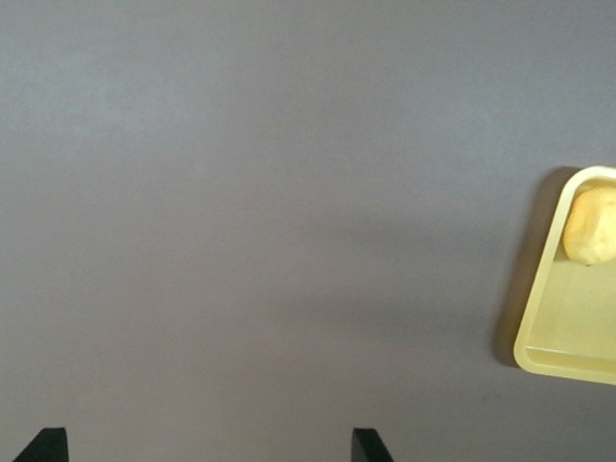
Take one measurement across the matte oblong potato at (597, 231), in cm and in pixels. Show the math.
Physical span ~ 9.2 cm
Edge pixels: (586, 264), (612, 187)
Span in the image = sqrt((612 - 586)**2 + (264 - 187)**2) = 81 px
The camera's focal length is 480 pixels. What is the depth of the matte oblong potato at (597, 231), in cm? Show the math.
Distance = focal length * physical span / span in the image = 480 * 9.2 / 81 = 54.5 cm
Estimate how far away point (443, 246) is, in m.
0.599
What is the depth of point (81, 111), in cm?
57.9
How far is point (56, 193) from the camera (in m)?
0.605
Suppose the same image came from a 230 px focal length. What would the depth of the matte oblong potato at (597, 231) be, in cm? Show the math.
Distance = focal length * physical span / span in the image = 230 * 9.2 / 81 = 26.1 cm
